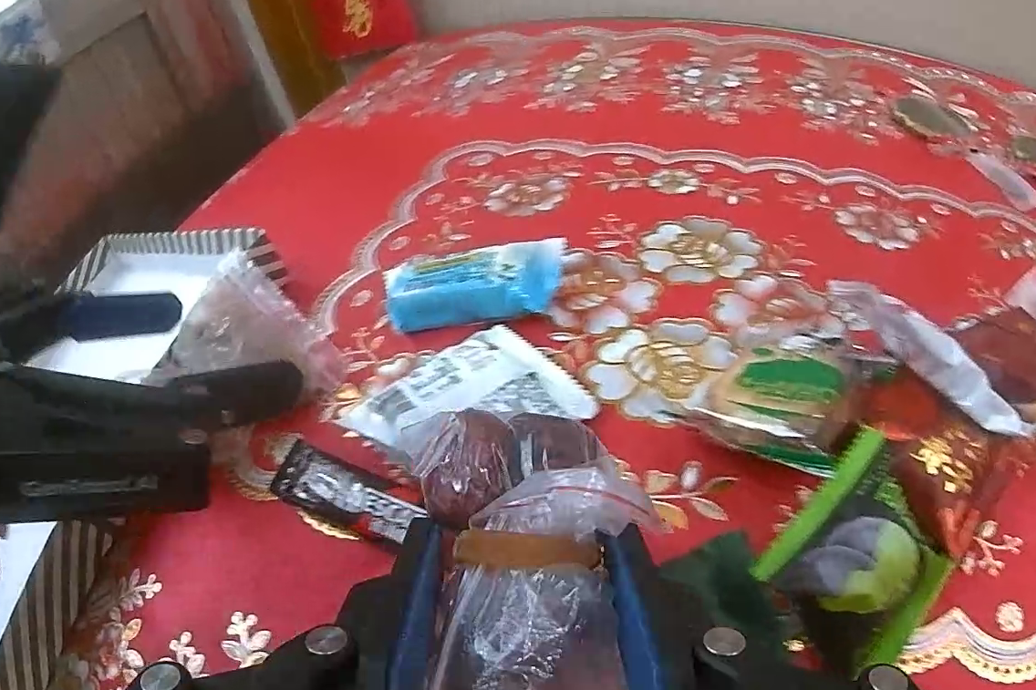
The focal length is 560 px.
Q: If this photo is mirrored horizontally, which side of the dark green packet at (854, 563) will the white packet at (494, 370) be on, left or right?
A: right
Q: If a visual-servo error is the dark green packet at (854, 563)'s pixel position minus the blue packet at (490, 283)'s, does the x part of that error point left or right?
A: right
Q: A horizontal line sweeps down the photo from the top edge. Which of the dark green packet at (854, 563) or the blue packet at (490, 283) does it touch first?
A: the blue packet
